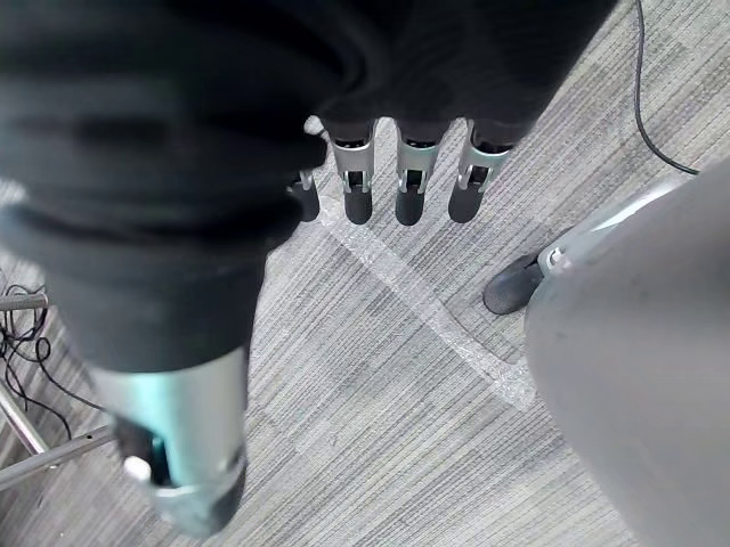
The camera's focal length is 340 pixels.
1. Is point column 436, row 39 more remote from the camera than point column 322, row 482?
no
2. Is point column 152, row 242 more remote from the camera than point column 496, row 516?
no
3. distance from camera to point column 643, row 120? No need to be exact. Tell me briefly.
It's 493 millimetres away.
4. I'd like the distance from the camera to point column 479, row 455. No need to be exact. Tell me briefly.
589 millimetres or so.
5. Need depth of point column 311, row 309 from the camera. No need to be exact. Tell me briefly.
Point column 311, row 309 sits about 669 millimetres away.
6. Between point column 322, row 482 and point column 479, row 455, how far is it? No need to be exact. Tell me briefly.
Around 307 millimetres, point to point.
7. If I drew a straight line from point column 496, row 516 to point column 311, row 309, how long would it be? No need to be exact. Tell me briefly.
It comes to 482 millimetres.
